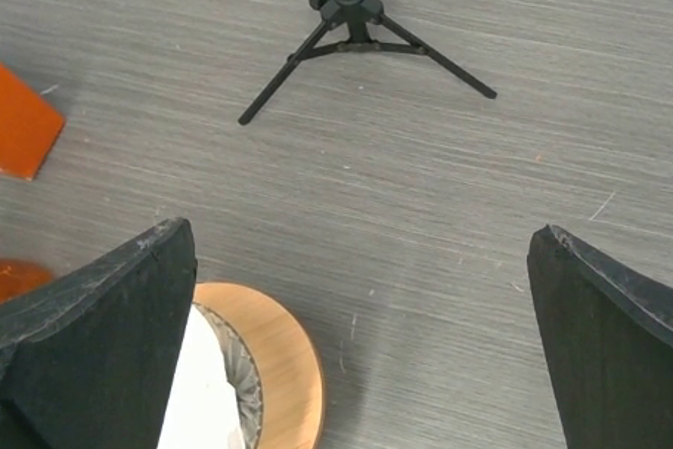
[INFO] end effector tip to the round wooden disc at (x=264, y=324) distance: 20.2 cm.
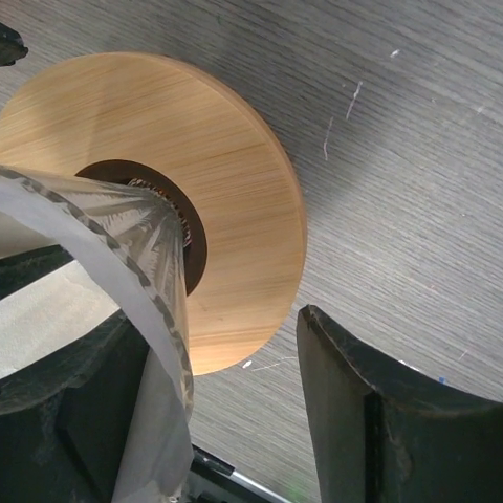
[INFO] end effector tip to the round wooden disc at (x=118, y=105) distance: 7.2 cm.
